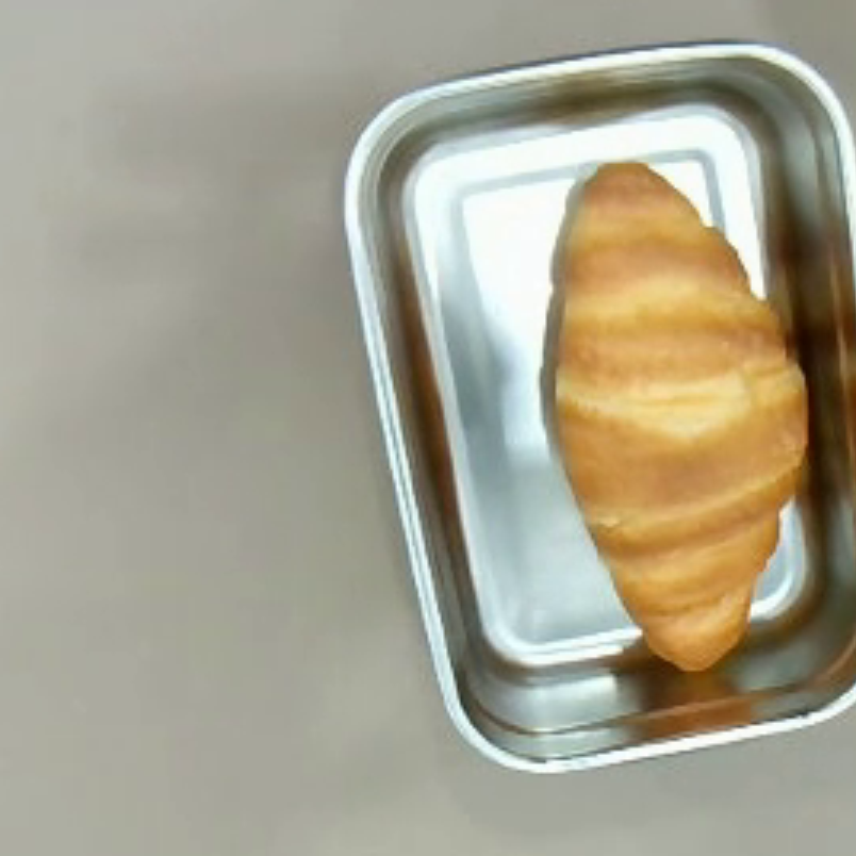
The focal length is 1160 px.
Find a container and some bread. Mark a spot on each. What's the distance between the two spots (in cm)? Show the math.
Container: pixel (464, 170), depth ≈ 31.5 cm
Bread: pixel (678, 381), depth ≈ 29.3 cm
Gap across the image ≈ 8.7 cm
Depth gap = 31.5 - 29.3 = 2.2 cm
Distance = √(gap across the image² + depth gap²) = √(8.7² + 2.2²) = 9.0 cm
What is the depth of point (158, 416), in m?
0.332
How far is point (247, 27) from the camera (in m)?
0.296
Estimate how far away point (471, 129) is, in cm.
30.0
